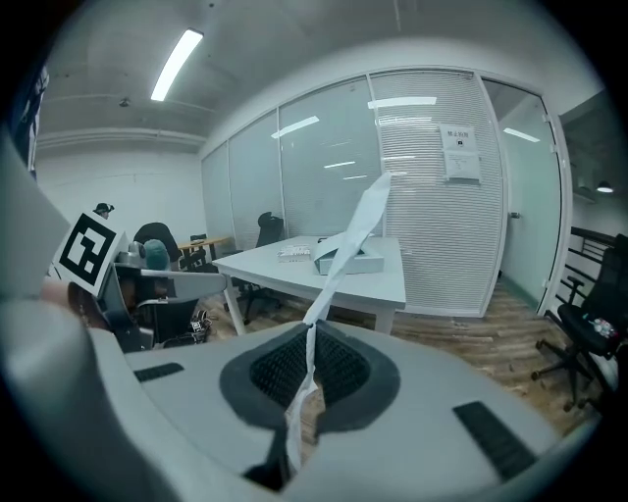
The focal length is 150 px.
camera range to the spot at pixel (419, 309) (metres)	1.22
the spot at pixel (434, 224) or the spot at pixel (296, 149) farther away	spot at pixel (296, 149)
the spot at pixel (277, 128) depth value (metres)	1.48
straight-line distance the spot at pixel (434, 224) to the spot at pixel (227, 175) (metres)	2.81
